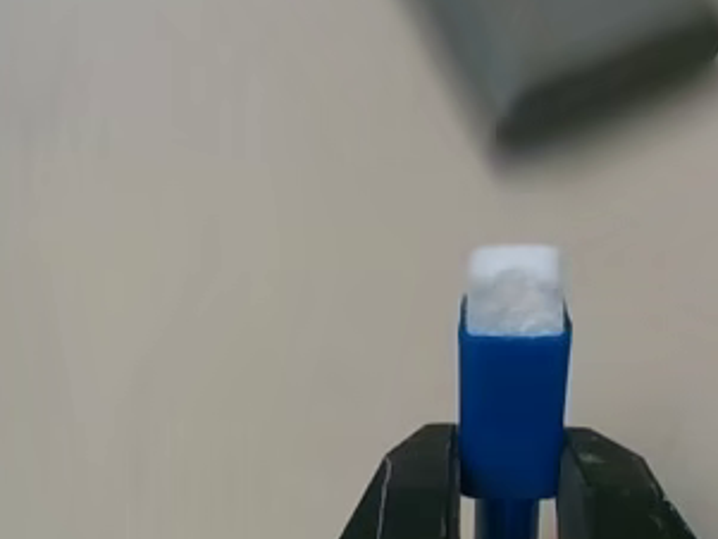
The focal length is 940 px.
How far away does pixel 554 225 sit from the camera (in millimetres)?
209

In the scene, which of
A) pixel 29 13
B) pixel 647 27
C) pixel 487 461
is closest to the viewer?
pixel 487 461

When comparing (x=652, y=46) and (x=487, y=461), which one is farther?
(x=652, y=46)

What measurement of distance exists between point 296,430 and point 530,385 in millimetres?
95

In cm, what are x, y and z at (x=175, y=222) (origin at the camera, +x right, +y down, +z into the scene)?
(-4.1, -1.0, 21.7)

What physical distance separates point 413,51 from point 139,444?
0.109 m

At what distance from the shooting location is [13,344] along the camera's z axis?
212 mm

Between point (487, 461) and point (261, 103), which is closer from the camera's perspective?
point (487, 461)

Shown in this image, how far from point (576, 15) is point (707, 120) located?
46mm

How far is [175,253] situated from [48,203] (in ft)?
0.106

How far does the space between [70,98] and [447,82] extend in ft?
0.288

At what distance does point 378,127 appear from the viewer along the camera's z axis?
21.9cm

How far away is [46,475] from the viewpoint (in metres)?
0.203

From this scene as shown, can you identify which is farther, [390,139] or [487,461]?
[390,139]

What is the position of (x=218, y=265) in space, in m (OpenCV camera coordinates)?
(-0.031, 0.000, 0.213)

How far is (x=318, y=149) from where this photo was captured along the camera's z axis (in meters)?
0.219

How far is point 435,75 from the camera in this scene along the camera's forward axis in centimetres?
22.2

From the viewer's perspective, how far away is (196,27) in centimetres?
23.0

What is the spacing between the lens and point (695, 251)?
8.05 inches

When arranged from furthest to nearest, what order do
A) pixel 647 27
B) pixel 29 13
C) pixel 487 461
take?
pixel 29 13 → pixel 647 27 → pixel 487 461

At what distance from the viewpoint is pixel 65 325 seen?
212mm

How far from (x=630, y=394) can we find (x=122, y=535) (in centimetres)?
11.3

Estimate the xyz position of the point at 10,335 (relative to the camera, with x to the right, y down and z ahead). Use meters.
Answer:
(-0.077, 0.015, 0.212)
